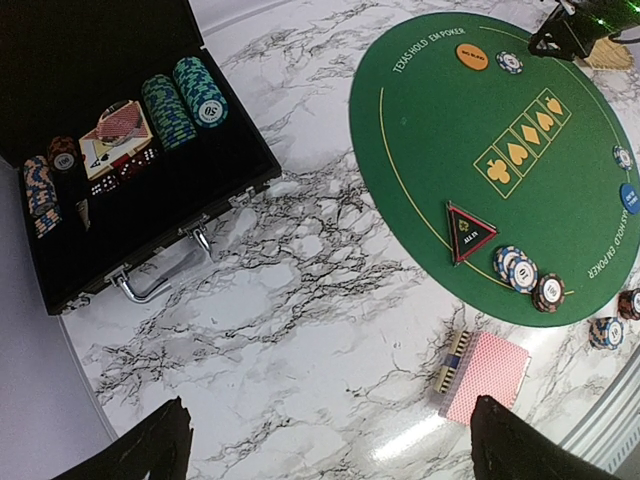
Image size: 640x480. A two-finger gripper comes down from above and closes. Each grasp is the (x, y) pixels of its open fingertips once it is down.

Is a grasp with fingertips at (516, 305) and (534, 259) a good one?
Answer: Yes

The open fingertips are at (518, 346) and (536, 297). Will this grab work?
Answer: No

